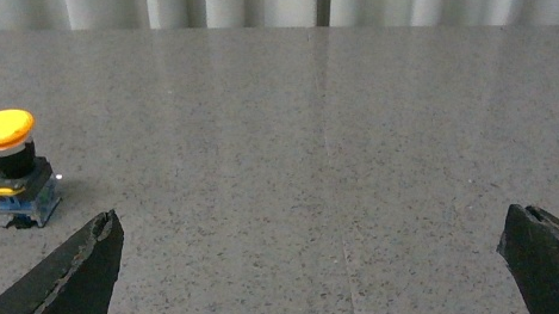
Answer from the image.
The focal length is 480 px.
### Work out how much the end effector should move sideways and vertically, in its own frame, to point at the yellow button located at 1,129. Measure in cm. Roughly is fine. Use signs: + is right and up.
(-18, -9)

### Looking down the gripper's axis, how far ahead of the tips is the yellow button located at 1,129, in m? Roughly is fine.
0.18

